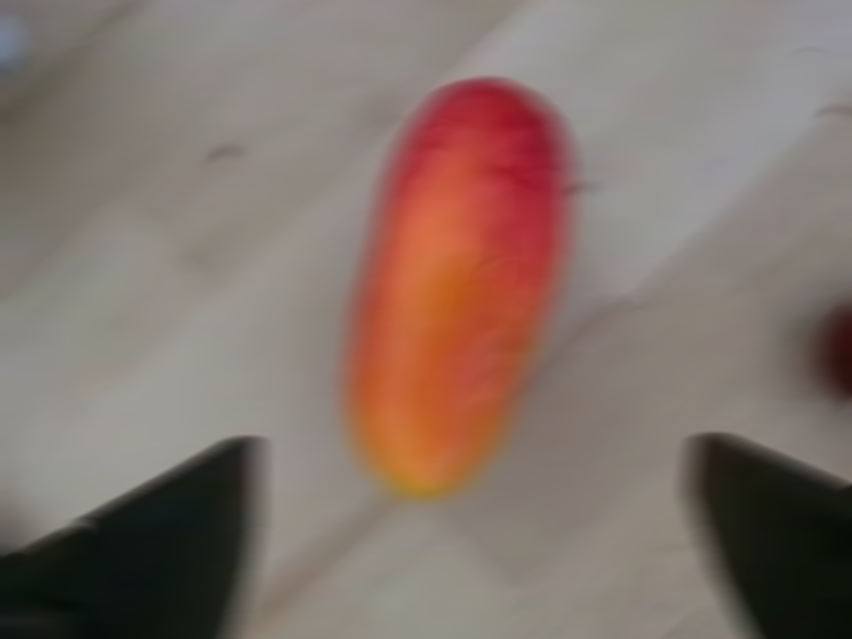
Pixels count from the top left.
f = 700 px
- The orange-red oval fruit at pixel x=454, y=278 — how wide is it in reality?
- 4.8 centimetres
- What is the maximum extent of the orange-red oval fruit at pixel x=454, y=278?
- 11.3 centimetres
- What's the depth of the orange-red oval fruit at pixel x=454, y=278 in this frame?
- 17.6 centimetres
